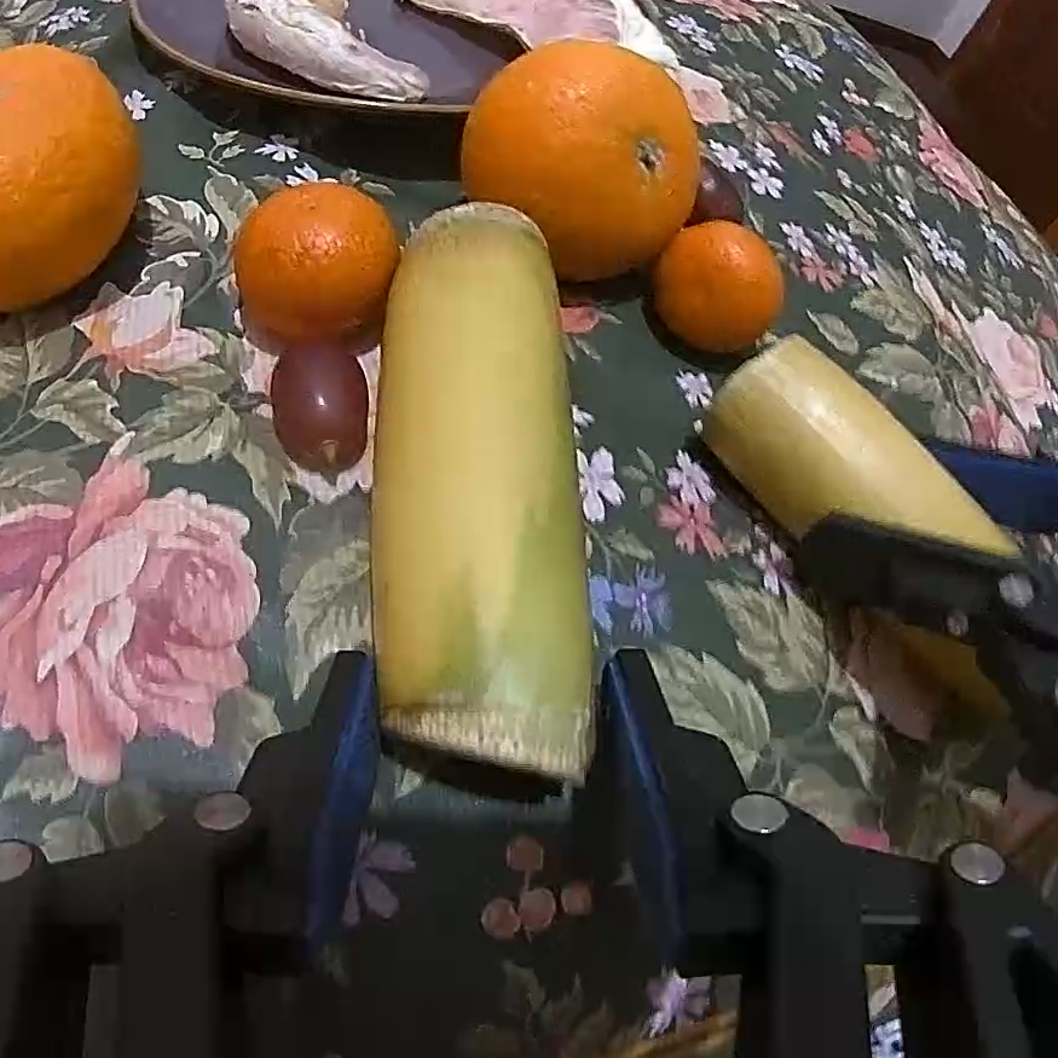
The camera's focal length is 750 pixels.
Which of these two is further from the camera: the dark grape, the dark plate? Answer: dark plate
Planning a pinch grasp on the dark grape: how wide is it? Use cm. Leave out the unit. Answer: 1.9
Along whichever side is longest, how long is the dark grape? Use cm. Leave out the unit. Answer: 2.6
